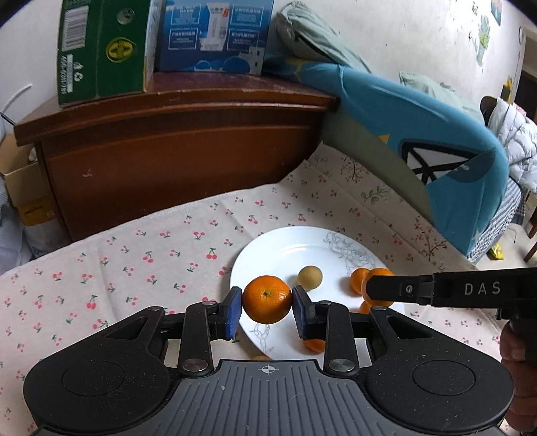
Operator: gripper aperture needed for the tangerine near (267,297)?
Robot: around 2.9 centimetres
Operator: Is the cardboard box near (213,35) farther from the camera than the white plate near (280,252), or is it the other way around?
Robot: the cardboard box
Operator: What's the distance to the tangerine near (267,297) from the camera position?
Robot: around 14.0 centimetres
